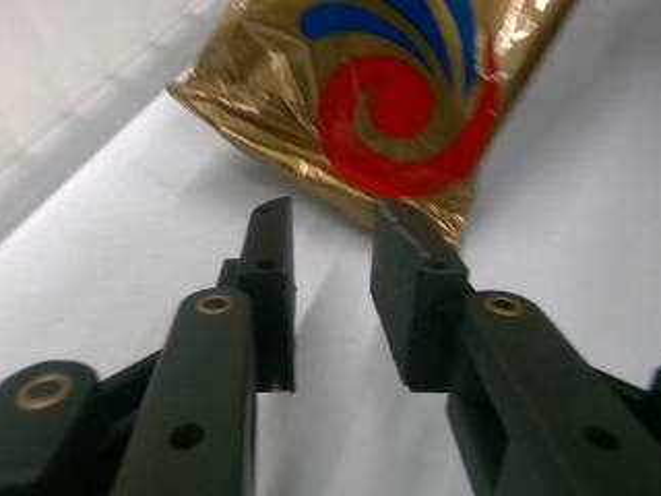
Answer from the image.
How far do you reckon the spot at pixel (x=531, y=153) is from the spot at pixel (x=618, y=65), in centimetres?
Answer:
6.8 cm
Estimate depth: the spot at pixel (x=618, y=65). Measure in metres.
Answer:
0.190 m or so.
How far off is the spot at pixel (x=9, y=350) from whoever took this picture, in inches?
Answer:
I'd say 4.7 in.
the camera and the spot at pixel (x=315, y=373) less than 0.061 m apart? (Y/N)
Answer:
N
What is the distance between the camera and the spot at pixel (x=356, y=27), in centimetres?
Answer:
Close to 10.9 cm.
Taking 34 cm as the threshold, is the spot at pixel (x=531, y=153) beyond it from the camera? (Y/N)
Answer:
N
